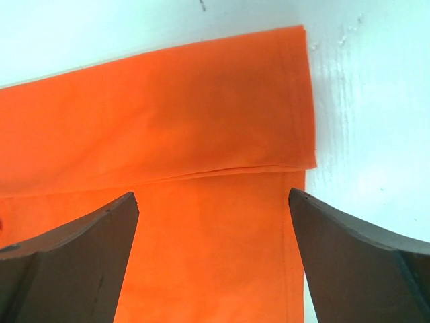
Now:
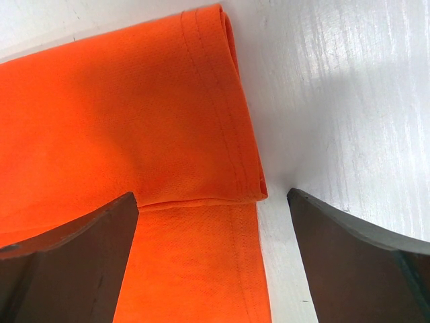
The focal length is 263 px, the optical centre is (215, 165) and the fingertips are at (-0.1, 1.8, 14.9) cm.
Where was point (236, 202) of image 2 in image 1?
[292, 168]
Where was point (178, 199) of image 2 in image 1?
[246, 165]
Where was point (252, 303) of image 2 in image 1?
[290, 266]
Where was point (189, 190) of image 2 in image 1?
[256, 159]
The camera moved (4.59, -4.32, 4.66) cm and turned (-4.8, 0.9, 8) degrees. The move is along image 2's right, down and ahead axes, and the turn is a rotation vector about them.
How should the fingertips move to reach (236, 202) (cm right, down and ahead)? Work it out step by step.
Same point in image 1: (292, 168)
Lens distortion: small
Without the rotation = (292, 168) rotated by (4.8, -0.9, -8) degrees = (286, 136)
Shift in y = 136 - 202 = -66 px
Pixels from centre = 136 - 165 = -29 px
Depth = (focal length * move down - pixels from centre * move ahead) / shift = (263 * (-4.32) - (-29) * 4.66) / (-66) = (-1136.16 - (-135.14)) / (-66) = -1001.02 / (-66) = 15.2 cm
Right of the camera = (x - centre x) * depth / focal length = (236 - 215) * 15.2 / 263 = 1.2 cm
Down from the camera = (y - centre y) * depth / focal length = (202 - 165) * 15.2 / 263 = 2.1 cm
From the fingertips = (right, down, depth) - fingertips = (1.2, 2.1, 15.2) - (-0.1, 1.8, 14.9) = (1.3, 0.3, 0.3) cm
Between the fingers? yes
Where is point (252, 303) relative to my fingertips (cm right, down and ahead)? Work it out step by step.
Same point in image 1: (290, 266)
Lens distortion: small
Without the rotation = (290, 266) rotated by (4.8, -0.9, -8) degrees = (295, 230)
Shift in y = 230 - 303 = -73 px
Pixels from centre = 230 - 165 = 65 px
Depth = (focal length * move down - pixels from centre * move ahead) / shift = (263 * (-4.32) - 65 * 4.66) / (-73) = (-1136.16 - 302.9) / (-73) = -1439.06 / (-73) = 19.7 cm
Right of the camera = (x - centre x) * depth / focal length = (252 - 215) * 19.7 / 263 = 2.8 cm
Down from the camera = (y - centre y) * depth / focal length = (303 - 165) * 19.7 / 263 = 10.3 cm
From the fingertips = (right, down, depth) - fingertips = (2.8, 10.3, 19.7) - (-0.1, 1.8, 14.9) = (2.9, 8.5, 4.8) cm
Between the fingers? no
